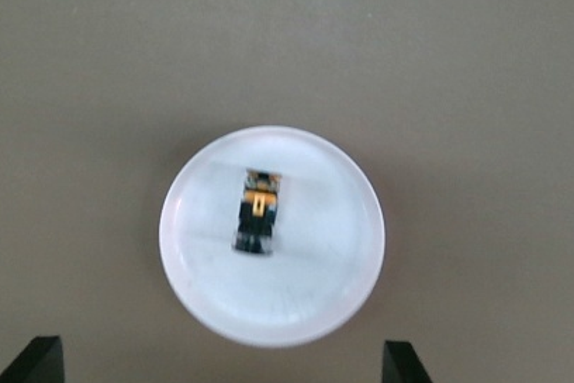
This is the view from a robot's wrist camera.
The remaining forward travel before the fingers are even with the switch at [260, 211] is 28.2cm.
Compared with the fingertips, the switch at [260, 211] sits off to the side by 1.1cm right.
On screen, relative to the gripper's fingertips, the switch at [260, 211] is higher.
